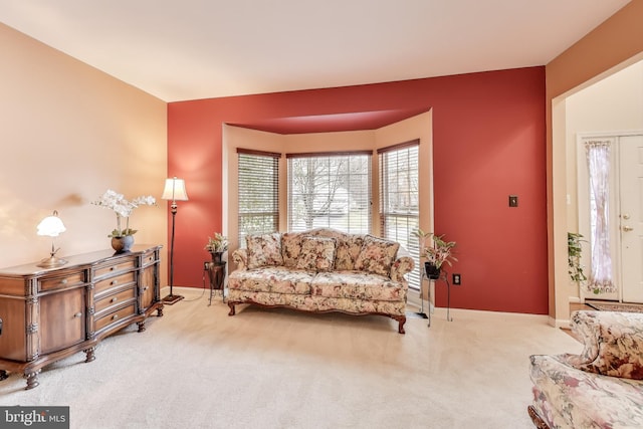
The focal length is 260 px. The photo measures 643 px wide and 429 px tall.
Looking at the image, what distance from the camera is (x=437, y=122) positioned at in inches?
123

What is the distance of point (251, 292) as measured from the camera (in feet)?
9.81

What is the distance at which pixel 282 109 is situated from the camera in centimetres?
350

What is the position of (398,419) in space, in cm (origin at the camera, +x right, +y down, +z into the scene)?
(46, 123, 157)

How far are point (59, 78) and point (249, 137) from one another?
2037mm

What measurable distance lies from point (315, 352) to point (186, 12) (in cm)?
299

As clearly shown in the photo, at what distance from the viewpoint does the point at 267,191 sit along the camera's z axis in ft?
13.5

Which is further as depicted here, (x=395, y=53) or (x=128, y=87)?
(x=128, y=87)

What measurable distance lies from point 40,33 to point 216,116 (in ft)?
5.65

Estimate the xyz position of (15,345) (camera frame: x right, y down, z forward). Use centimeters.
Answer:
(-221, 94, 188)

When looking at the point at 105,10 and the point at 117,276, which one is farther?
the point at 117,276

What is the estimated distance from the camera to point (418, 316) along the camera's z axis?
9.91 ft

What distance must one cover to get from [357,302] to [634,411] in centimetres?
193

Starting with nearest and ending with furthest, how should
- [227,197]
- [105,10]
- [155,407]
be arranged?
[155,407], [105,10], [227,197]

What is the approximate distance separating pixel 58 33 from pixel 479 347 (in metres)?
4.71

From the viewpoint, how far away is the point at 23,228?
7.59 feet

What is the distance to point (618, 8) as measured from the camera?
2.03m

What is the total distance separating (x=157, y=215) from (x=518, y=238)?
4.64 m

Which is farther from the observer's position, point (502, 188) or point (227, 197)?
point (227, 197)

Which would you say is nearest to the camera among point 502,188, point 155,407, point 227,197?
point 155,407

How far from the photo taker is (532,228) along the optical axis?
2.91 meters

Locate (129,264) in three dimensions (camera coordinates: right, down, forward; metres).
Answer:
(-1.94, 0.51, 2.62)

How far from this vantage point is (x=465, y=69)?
296 centimetres
